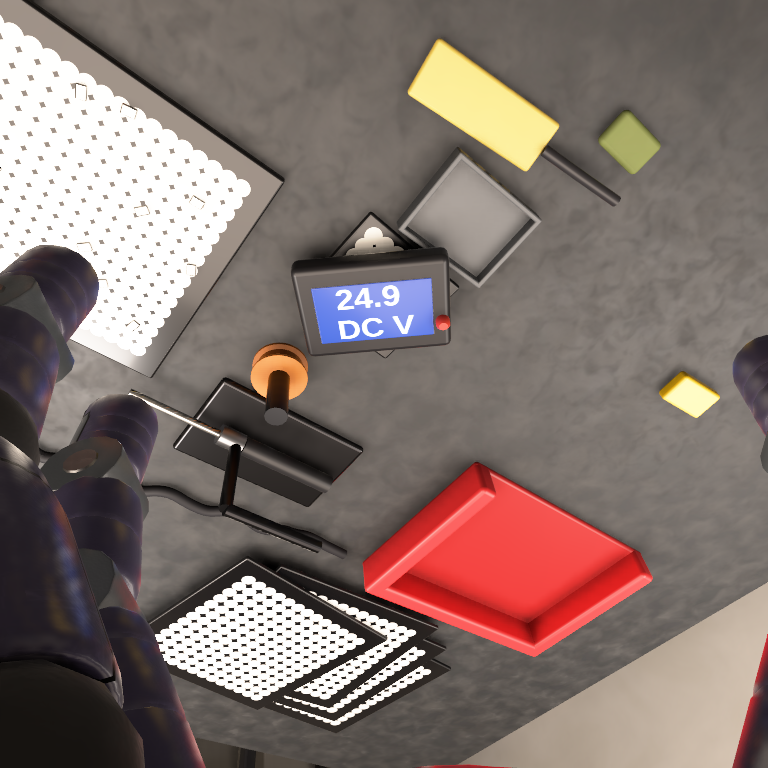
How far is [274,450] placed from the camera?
80.5 centimetres

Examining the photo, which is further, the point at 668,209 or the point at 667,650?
the point at 667,650

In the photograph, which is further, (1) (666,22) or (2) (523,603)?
(2) (523,603)

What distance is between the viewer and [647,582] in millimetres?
1002

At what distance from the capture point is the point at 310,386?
77.5 cm

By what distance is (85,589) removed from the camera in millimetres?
63

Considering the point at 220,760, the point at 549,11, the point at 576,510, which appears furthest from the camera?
the point at 220,760

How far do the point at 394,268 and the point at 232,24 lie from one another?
0.866 feet

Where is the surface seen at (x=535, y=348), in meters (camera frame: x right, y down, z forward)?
(0.194, -0.045, 0.770)

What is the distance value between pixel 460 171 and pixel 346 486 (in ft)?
1.567

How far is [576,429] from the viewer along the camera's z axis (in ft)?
2.826

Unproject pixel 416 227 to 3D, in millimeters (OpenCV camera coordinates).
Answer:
(35, -169, 650)

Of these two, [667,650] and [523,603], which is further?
[667,650]

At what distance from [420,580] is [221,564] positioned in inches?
12.95

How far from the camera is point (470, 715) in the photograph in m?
1.364

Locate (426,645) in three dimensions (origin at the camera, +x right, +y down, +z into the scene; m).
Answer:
(0.080, 0.495, 1.141)

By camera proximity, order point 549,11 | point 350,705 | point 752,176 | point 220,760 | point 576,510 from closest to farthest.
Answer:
point 549,11, point 752,176, point 576,510, point 350,705, point 220,760

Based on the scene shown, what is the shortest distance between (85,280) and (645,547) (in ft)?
3.567

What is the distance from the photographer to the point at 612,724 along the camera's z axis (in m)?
2.236

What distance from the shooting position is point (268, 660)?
109.5cm

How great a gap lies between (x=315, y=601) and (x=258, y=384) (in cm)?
45.1

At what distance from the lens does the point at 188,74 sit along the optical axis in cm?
55.2

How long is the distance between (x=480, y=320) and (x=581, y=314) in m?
0.127
